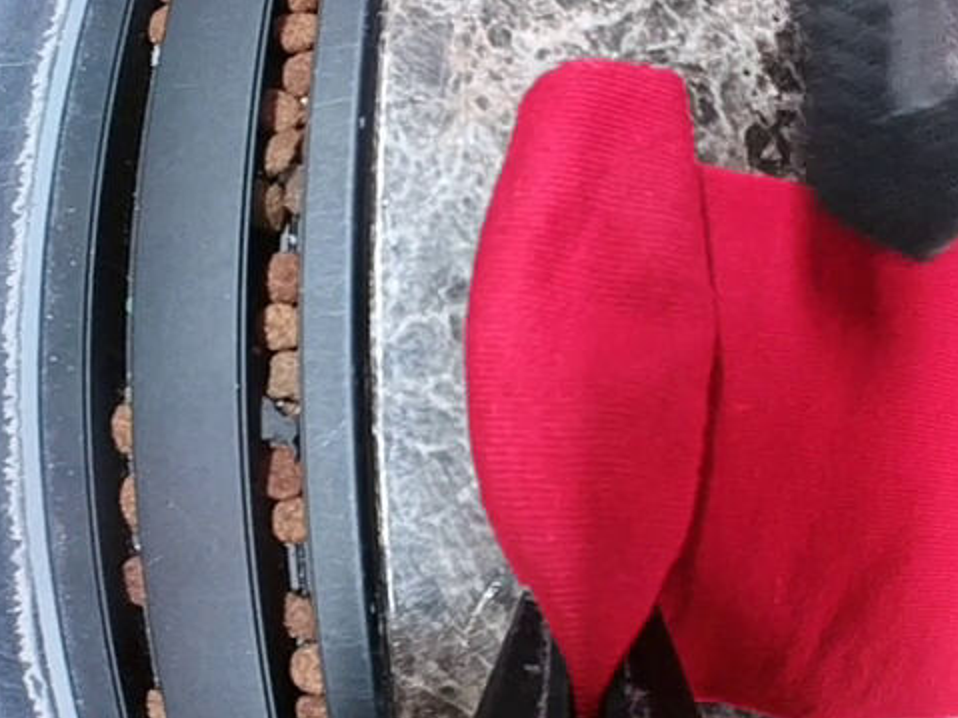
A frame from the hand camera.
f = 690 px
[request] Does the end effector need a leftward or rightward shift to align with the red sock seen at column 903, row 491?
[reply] right
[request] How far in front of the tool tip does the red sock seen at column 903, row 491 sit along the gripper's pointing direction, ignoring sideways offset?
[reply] 0.8 inches
